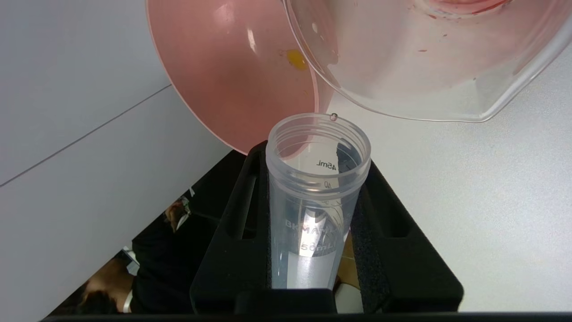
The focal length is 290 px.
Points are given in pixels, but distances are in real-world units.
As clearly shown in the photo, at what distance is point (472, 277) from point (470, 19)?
0.26m

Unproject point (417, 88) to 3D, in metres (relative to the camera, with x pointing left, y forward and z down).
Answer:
(-0.051, 0.110, -0.027)

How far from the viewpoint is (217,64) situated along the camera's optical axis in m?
0.26

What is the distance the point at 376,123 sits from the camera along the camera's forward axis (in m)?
0.25

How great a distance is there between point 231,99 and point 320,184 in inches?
7.69

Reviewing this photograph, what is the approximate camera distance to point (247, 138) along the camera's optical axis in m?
0.25

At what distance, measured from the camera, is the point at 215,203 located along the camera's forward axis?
3.092ft

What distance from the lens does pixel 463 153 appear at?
21.5 cm

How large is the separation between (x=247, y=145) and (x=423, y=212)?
18.1cm

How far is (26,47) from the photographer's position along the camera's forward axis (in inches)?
8.72

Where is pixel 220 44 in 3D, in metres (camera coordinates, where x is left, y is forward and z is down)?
(0.055, 0.252, -0.101)

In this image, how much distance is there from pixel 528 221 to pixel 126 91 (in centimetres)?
41.5

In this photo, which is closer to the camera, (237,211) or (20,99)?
(237,211)

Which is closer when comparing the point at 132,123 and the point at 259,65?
the point at 259,65

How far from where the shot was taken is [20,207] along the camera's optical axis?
33.0cm

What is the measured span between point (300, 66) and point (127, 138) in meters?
0.29

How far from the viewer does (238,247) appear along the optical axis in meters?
0.07

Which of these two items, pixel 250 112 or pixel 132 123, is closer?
pixel 250 112

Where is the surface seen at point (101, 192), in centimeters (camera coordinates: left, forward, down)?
(27.9, 43.9, 5.1)

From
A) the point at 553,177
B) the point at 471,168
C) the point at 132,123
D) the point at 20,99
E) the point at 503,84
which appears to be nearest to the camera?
the point at 503,84

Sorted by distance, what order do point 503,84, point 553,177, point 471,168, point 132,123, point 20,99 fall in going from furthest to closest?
point 132,123 → point 20,99 → point 471,168 → point 553,177 → point 503,84

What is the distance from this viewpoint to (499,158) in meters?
0.20

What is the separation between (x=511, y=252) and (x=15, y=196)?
19.55 inches
